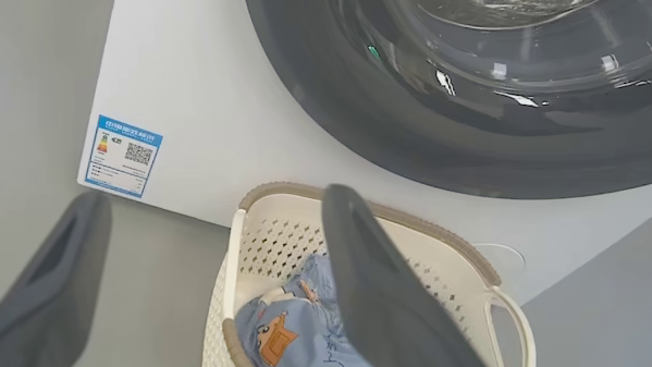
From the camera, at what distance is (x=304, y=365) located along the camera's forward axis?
476mm

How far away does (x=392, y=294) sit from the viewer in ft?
0.269

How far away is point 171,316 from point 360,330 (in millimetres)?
476

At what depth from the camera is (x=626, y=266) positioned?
37.78 inches

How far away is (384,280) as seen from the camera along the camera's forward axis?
0.084m

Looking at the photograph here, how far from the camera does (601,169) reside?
1.610 feet

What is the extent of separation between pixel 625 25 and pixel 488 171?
0.519ft

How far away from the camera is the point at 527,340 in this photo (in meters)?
0.545

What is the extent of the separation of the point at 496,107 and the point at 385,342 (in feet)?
1.352

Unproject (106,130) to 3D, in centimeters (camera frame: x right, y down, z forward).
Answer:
(-20.5, -4.7, 48.2)

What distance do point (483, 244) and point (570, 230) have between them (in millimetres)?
85

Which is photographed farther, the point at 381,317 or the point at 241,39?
the point at 241,39

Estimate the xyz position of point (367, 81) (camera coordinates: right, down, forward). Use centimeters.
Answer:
(3.1, -7.9, 42.5)

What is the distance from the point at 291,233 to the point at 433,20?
0.820 ft

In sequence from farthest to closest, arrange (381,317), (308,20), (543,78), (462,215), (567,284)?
1. (567,284)
2. (462,215)
3. (543,78)
4. (308,20)
5. (381,317)

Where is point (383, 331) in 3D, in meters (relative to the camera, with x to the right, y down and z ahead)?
(0.008, 0.021, 0.082)

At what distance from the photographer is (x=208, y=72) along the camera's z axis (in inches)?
17.20

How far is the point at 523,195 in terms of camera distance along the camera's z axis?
1.667ft

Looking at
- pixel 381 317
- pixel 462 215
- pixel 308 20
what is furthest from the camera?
pixel 462 215

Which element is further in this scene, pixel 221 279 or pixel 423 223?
pixel 423 223

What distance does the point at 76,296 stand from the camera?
0.316ft

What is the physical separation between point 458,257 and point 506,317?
6.8 cm

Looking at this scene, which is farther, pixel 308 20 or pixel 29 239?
pixel 29 239
